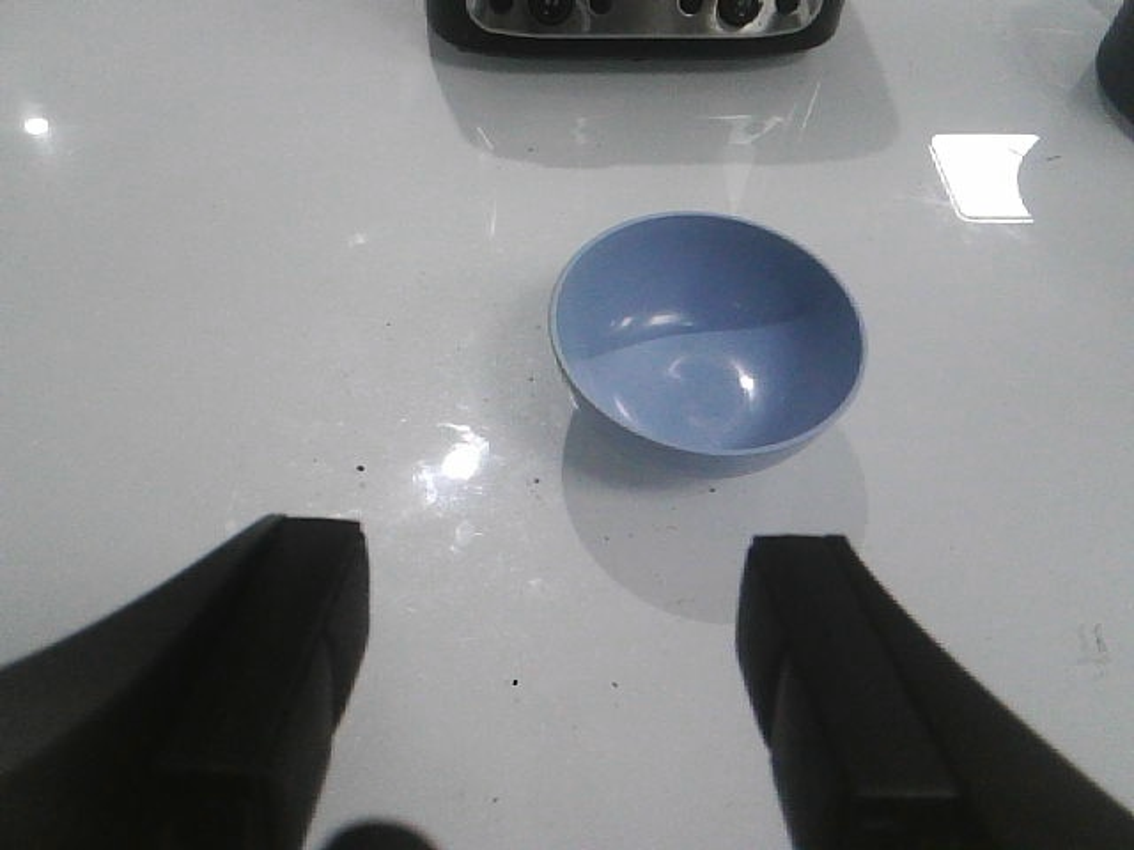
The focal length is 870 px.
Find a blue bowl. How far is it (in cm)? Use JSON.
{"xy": [706, 337], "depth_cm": 43.3}
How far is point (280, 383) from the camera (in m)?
0.41
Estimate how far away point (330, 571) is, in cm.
10.1
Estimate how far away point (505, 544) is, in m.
0.37
